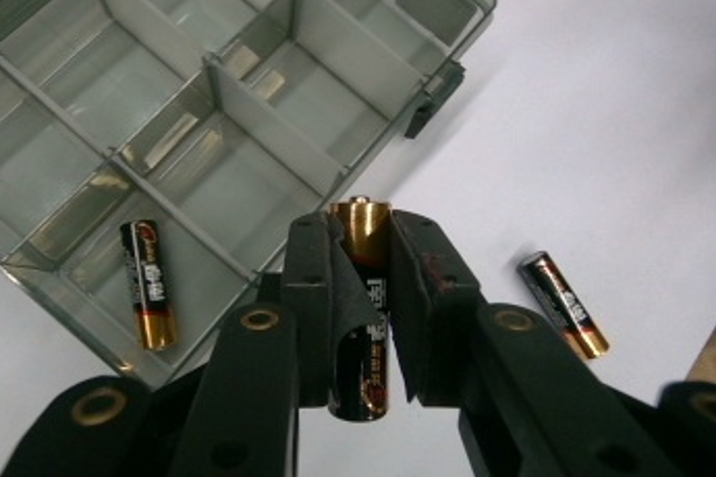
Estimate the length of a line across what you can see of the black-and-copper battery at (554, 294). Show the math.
True size ≈ 4.9 cm
Endpoints: (530, 257), (595, 356)
Apparent size = √((595 − 530)² + (356 − 257)²) = 118 px
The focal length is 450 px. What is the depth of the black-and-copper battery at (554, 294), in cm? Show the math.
Depth = focal length × true size ÷ apparent size = 450 × 4.9 ÷ 118 = 18.7 cm
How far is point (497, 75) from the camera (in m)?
0.221
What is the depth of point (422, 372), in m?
0.074
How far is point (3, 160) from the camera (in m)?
0.182
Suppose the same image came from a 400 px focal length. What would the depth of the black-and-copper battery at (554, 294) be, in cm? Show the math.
Depth = focal length × true size ÷ apparent size = 400 × 4.9 ÷ 118 = 16.6 cm
